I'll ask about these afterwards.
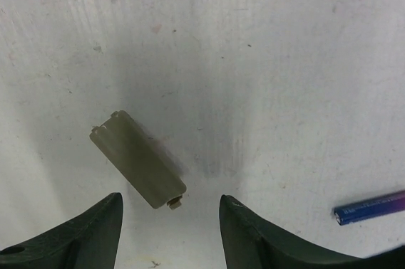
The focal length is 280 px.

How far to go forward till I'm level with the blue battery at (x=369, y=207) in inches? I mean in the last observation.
about 0.2 inches
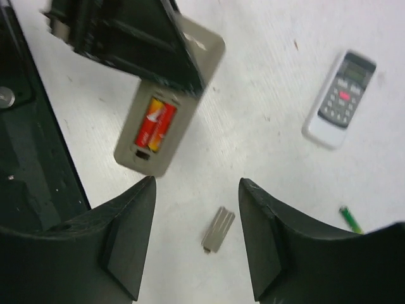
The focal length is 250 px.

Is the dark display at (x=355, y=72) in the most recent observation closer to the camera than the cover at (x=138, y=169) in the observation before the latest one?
nope
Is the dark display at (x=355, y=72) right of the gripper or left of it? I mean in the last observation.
right
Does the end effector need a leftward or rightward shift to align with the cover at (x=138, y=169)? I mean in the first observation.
left
